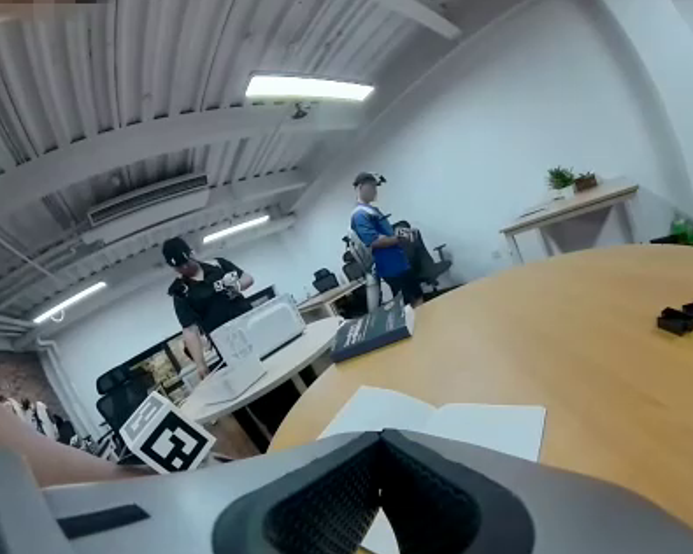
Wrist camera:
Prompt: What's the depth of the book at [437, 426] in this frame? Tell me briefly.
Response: The camera is 0.3 metres from the book at [437, 426].

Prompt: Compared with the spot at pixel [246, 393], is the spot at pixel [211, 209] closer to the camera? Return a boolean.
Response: false

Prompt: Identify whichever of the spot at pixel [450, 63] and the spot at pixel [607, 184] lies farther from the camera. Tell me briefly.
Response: The spot at pixel [450, 63], by depth.

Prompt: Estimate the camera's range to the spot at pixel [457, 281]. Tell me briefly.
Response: Looks like 3.3 metres.

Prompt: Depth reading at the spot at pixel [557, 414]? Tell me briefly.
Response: I'd say 0.2 metres.

